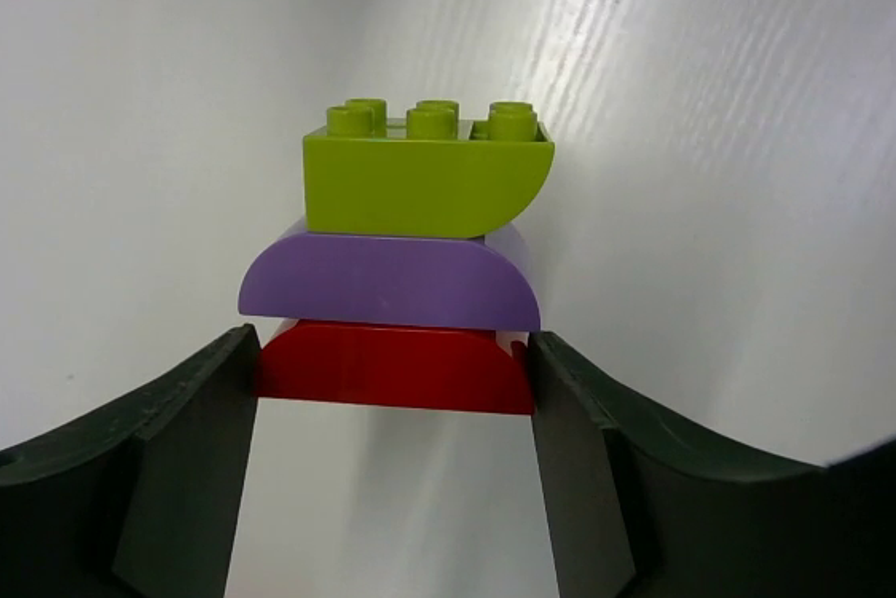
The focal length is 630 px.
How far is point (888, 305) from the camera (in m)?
0.20
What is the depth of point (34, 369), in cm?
29.7
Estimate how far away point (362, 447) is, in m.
0.26
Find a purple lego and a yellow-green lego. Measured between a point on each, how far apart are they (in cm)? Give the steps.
Purple lego: at (329, 278), depth ≈ 12.7 cm
Yellow-green lego: at (428, 174), depth ≈ 11.8 cm
Difference in the image plane ≈ 2.8 cm
Depth difference = 12.7 - 11.8 = 0.9 cm
Total distance = sqrt(difference in the image plane^2 + depth difference^2) = sqrt(2.8^2 + 0.9^2) = 2.9 cm
